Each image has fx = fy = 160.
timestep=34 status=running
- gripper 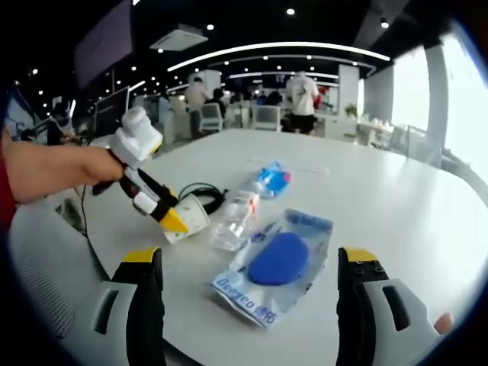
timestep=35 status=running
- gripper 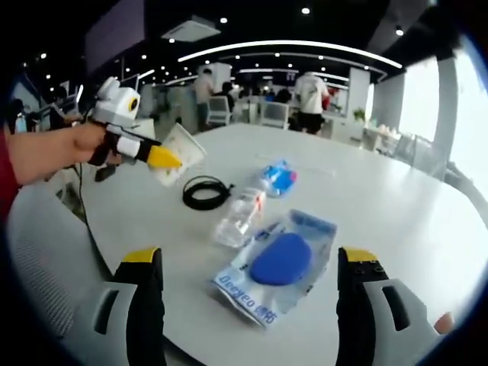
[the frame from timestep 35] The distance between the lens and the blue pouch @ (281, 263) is 8.3 inches.
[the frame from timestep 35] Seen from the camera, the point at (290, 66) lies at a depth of 168.4 inches.
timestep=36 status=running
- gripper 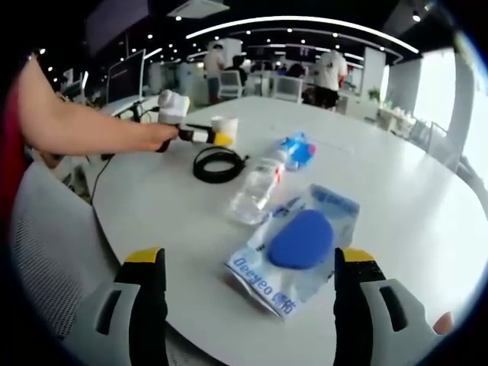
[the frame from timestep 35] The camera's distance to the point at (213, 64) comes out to 163.1 inches.
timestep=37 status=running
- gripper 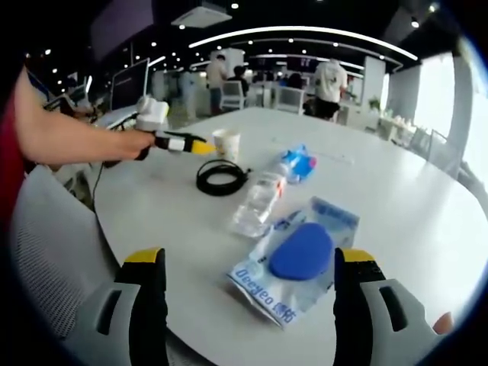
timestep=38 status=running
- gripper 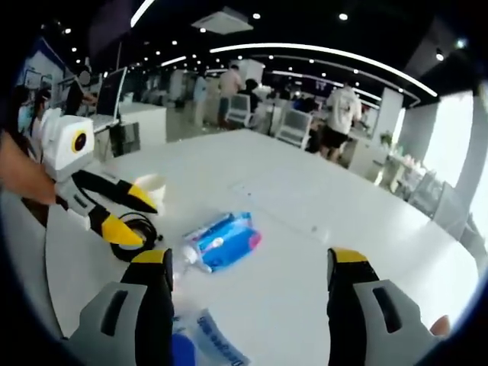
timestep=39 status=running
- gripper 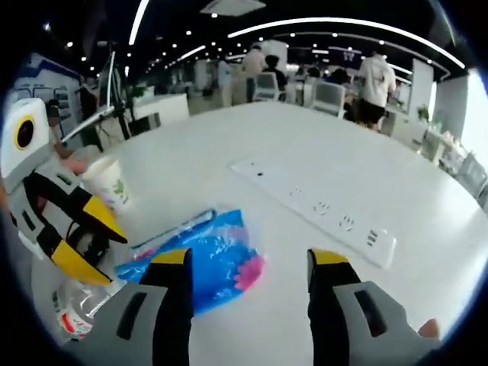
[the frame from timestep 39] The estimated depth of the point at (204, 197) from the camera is 9.0 inches.
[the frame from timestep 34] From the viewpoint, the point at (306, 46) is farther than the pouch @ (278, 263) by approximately 120.6 inches.
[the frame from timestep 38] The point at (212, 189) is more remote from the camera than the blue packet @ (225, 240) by 7.0 inches.
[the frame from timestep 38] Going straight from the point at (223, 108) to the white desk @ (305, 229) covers 134.6 inches.
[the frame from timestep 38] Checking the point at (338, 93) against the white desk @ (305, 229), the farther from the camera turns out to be the point at (338, 93).
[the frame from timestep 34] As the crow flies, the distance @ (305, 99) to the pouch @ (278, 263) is 106.1 inches.
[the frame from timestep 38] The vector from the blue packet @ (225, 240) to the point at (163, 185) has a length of 6.6 inches.
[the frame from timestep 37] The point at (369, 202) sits 11.6 inches from the camera.
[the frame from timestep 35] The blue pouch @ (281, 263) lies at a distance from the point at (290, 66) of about 227.9 inches.
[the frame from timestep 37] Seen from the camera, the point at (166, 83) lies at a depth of 158.3 inches.
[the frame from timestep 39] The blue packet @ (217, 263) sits 5.0 inches from the camera.
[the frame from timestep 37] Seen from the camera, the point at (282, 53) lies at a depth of 153.7 inches.
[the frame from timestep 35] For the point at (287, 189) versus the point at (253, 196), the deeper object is the point at (287, 189).
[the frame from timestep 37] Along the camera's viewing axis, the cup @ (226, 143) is 15.2 inches out.
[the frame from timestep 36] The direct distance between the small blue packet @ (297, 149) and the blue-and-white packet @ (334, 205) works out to 6.9 inches.
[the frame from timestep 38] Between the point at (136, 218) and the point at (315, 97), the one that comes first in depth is the point at (136, 218).
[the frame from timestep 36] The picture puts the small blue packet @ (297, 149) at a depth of 14.6 inches.
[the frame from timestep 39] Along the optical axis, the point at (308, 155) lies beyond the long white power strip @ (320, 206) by 4.7 inches.
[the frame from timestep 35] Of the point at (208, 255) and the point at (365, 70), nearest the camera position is the point at (208, 255).
